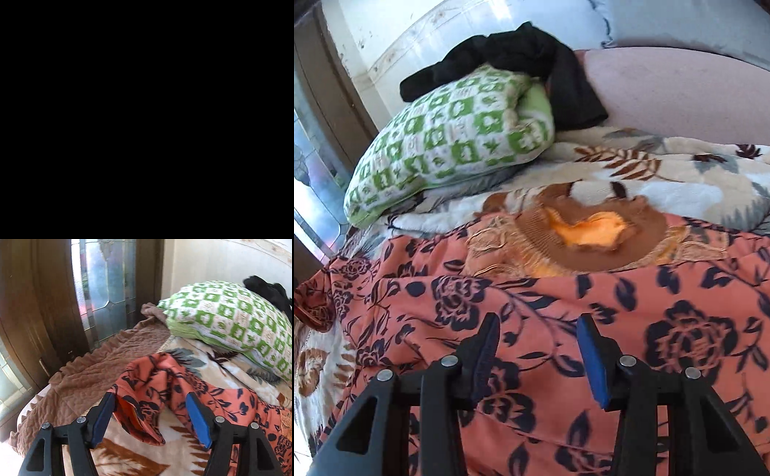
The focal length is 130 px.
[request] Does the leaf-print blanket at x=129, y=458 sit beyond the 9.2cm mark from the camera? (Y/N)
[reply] Y
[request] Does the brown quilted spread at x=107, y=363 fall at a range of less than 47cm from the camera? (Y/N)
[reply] Y
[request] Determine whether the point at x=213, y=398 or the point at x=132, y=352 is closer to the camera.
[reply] the point at x=213, y=398
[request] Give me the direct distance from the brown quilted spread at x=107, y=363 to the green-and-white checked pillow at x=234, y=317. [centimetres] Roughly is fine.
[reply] approximately 33cm
